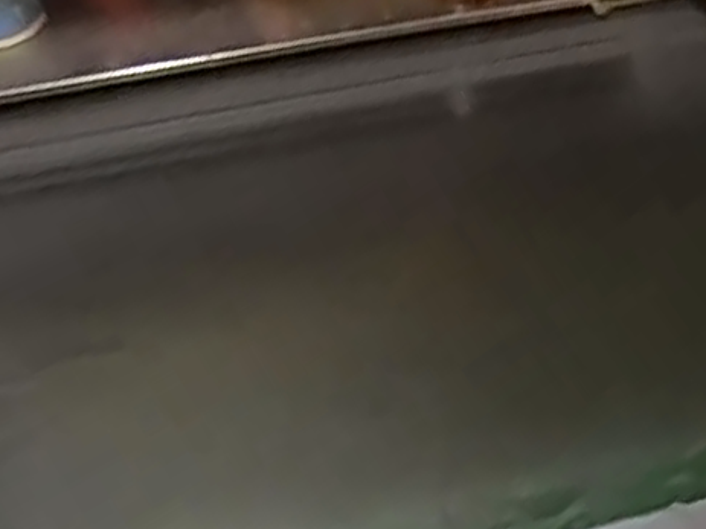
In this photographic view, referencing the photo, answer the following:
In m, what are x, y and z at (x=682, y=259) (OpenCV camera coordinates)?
(0.242, -0.004, 0.704)

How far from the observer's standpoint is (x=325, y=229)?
84.8 centimetres

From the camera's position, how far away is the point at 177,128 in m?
0.881

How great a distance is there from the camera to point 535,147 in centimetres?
80.0

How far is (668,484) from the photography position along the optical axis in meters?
0.608

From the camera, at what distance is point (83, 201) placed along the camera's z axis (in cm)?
87.0

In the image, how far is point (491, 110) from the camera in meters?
0.834

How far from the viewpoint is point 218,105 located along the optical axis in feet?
2.899

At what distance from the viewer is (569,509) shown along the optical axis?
61.9 cm

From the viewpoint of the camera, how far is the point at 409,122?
85.7 centimetres

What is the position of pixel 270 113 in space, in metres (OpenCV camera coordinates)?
(-0.065, -0.129, 0.879)
